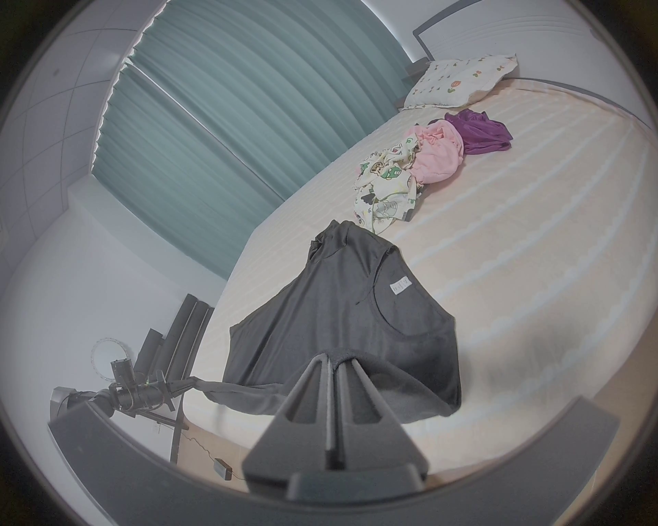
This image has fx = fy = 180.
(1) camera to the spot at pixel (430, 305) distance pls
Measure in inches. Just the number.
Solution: 8.7
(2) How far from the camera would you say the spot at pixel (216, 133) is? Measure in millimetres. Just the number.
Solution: 1194
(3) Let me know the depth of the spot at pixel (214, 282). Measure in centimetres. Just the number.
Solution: 238.3
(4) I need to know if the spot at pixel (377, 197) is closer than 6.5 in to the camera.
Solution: No
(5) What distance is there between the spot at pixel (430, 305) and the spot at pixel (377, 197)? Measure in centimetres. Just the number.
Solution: 25.5
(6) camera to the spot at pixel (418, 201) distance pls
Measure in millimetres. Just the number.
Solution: 357
